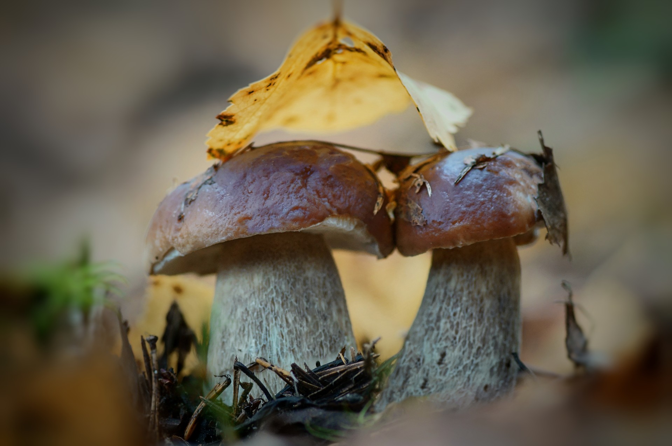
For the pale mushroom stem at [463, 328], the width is 0.035 metres.
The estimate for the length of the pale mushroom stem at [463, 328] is 0.058 metres.
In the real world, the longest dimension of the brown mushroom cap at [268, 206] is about 0.074 metres.
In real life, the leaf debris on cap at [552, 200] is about 0.038 metres long.
